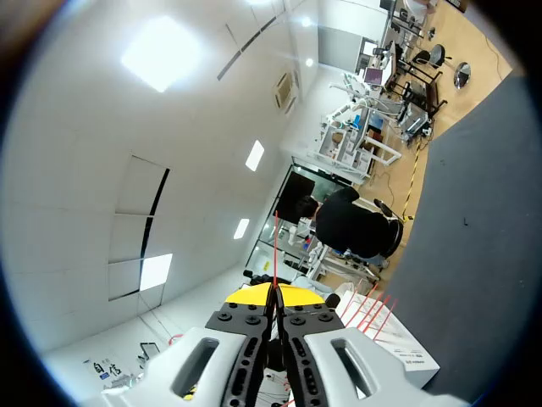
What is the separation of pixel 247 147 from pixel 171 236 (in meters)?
2.133

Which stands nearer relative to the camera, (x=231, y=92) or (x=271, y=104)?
(x=231, y=92)

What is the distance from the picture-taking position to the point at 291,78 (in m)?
3.379

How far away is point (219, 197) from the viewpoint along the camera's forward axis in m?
3.187

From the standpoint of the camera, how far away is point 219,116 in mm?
2149

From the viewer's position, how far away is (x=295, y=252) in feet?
18.717

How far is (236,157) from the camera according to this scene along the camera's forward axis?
3099 mm

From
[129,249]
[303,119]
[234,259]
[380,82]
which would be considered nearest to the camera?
[380,82]

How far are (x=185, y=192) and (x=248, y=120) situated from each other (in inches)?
65.12

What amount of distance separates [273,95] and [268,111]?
0.367m

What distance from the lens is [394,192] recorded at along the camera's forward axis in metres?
2.191

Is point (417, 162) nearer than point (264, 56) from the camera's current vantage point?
Yes

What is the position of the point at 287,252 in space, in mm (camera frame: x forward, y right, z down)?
(5773, 400, 1482)

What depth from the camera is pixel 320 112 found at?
4458mm

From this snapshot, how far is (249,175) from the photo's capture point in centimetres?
392.2

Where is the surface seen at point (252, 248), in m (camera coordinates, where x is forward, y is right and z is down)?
(6.201, -0.802, 1.473)

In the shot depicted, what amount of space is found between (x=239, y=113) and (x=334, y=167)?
305.6 centimetres

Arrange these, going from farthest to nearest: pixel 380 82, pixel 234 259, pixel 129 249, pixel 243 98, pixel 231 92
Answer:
pixel 234 259 > pixel 243 98 > pixel 231 92 > pixel 129 249 > pixel 380 82

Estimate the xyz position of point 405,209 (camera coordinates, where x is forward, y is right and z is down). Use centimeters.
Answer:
(169.1, 152.1, 3.0)

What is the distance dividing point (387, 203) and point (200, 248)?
11.225 ft

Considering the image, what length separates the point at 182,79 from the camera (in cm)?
127.6

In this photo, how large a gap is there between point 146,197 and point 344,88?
9.987 ft
